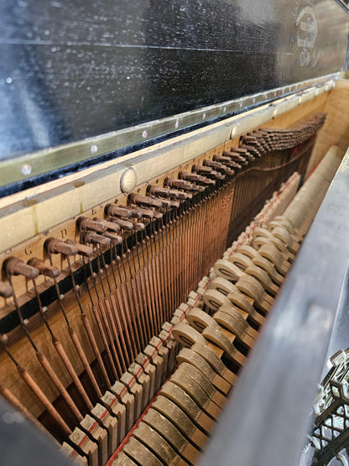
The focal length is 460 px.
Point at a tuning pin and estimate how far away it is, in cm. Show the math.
Pixel: (121, 212)
Opposite edges: (104, 209), (141, 215)
Apparent span = √((141 − 104)² + (215 − 209)²) = 37 px
Real span ≈ 3.2 cm
Distance from the camera = focal length × real span / apparent span = 460 × 3.2 / 37 = 39.8 cm
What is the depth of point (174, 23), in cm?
40.6
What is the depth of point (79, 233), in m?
0.377
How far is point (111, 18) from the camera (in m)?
0.342
